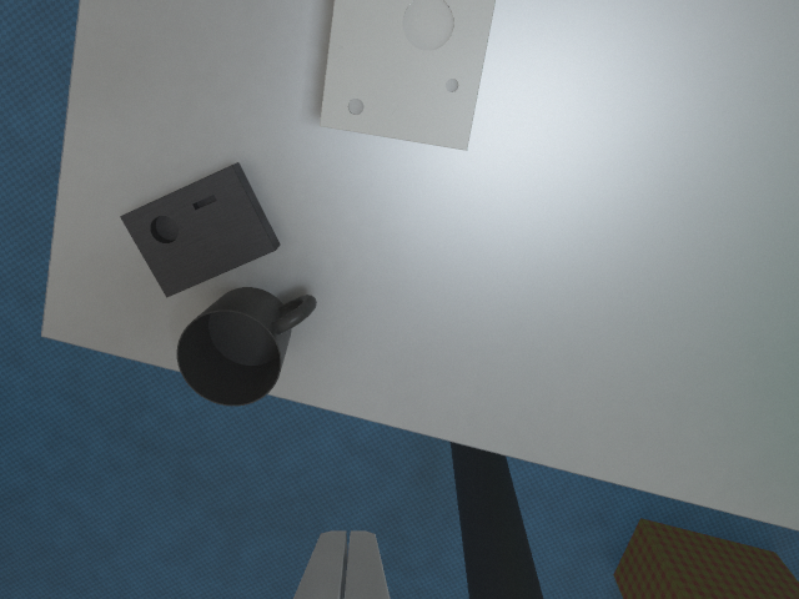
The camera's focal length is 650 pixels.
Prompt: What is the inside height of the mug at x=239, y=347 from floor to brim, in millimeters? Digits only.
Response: 60

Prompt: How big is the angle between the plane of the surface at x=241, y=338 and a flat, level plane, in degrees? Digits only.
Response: 0

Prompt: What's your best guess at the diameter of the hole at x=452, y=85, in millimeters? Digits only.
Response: 8

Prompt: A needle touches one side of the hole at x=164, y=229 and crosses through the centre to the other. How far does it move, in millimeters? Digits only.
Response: 21

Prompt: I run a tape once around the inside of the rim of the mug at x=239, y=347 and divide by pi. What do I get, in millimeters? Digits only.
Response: 72

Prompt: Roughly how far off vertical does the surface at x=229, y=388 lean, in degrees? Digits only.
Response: 4

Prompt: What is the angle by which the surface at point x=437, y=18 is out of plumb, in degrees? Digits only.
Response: 90

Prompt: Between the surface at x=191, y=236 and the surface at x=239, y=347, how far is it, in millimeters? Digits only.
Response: 97

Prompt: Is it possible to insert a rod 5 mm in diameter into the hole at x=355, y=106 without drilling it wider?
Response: Yep.

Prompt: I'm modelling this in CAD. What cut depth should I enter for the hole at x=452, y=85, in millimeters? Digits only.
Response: 5

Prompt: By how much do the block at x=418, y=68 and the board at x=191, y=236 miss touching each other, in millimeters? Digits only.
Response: 74

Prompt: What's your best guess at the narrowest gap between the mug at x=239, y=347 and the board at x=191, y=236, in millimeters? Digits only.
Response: 16

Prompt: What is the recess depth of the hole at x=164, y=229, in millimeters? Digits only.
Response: 11

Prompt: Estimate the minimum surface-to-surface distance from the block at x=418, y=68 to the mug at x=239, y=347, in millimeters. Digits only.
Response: 122

